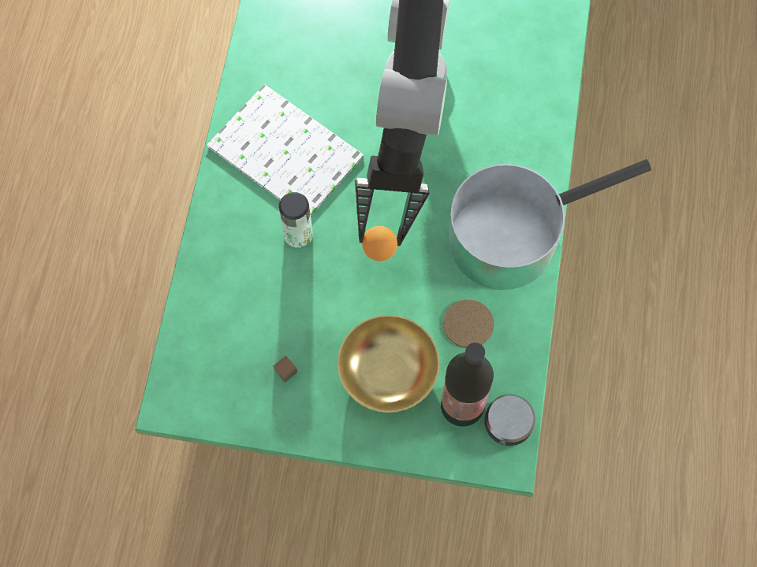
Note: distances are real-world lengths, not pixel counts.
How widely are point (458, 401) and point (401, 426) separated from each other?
174 millimetres

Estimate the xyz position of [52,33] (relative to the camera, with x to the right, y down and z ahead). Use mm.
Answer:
(-863, -663, 3100)

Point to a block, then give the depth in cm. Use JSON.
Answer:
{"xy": [285, 368], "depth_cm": 204.0}

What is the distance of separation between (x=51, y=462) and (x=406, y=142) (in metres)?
1.311

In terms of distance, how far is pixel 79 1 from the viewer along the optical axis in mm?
3136

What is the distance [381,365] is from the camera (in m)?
2.069

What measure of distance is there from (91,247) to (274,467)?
0.718m

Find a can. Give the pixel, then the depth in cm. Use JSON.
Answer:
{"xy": [509, 420], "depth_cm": 200.0}

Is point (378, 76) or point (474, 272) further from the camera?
point (378, 76)

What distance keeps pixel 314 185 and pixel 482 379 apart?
0.562m

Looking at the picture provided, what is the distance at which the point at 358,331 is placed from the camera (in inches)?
80.92

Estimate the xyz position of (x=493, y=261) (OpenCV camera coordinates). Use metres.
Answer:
(0.210, -0.040, 2.140)

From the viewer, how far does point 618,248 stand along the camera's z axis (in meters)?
2.871

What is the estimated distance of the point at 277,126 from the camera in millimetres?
2235

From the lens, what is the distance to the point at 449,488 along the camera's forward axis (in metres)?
2.656

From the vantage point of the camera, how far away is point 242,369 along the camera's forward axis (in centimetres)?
207.0

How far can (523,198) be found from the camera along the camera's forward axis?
2181 mm

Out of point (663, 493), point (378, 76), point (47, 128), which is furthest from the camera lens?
point (47, 128)

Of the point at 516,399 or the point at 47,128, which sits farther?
the point at 47,128
